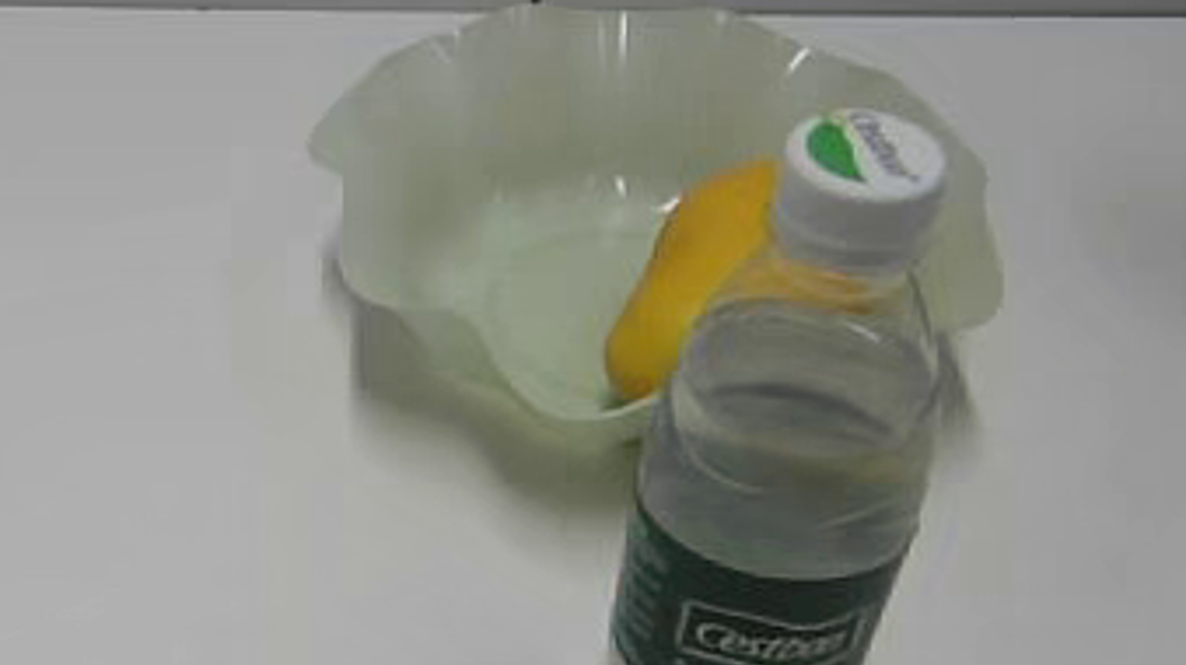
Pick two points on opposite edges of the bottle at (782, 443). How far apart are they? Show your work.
True size ≈ 5.7 cm
Opposite edges: (657, 418), (924, 472)
Size in the image = √((924 - 657)² + (472 - 418)²) = 272 px
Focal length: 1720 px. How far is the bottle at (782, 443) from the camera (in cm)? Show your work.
Depth = focal length · true size / size in the image = 1720 · 5.7 / 272 = 36.0 cm
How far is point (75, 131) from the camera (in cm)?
63.4
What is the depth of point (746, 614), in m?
0.39
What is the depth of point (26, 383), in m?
0.54
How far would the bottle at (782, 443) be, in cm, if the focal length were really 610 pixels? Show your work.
Depth = focal length · true size / size in the image = 610 · 5.7 / 272 = 12.8 cm
